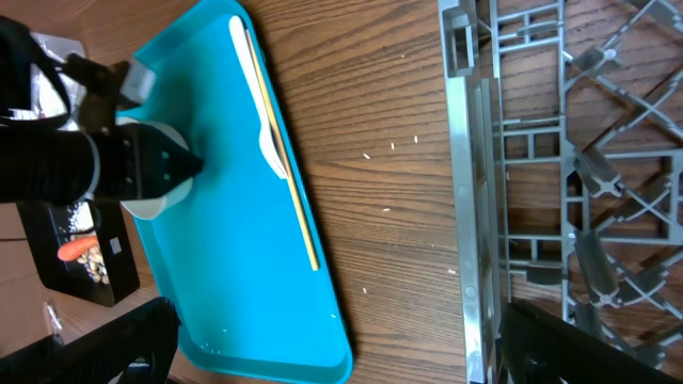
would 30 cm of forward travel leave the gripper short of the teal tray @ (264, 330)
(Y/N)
N.

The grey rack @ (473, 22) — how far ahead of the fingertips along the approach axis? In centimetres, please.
11.5 cm more.

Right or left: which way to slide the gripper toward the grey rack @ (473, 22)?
The answer is right.

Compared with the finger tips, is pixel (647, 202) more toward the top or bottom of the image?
Pixel (647, 202) is nearer the top of the image than the finger tips.

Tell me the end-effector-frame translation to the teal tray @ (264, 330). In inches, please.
You'd move 3.6 in left, 10.0 in down and 9.3 in forward.

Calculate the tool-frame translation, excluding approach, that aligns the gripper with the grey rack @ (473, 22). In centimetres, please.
Aligning the claw with the grey rack @ (473, 22) in the gripper's frame takes 6.5 cm right and 7.6 cm up.

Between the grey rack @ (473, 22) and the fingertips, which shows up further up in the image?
The grey rack @ (473, 22) is further up in the image.

